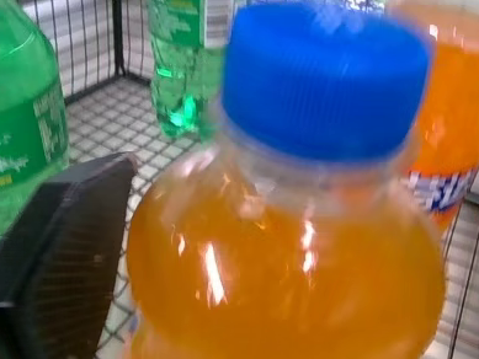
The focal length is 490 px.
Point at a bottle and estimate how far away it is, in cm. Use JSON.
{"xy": [260, 234], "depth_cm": 7.5}
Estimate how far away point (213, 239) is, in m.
0.078
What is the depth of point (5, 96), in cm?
16.2
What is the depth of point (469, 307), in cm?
24.8
